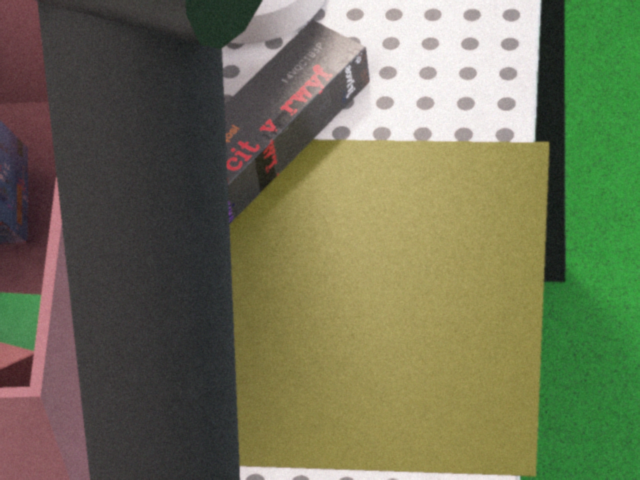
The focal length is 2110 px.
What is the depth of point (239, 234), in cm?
139.6
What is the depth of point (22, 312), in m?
1.31
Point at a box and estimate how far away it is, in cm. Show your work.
Pixel: (288, 107)
Edge pixels: (246, 83), (307, 144)
Apparent size = √((307 - 246)² + (144 - 83)²) = 86 px
Actual size ≈ 5.8 cm
Distance from the camera = focal length · actual size / apparent size = 2110 · 5.8 / 86 = 142.3 cm
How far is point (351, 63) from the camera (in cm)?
143.3
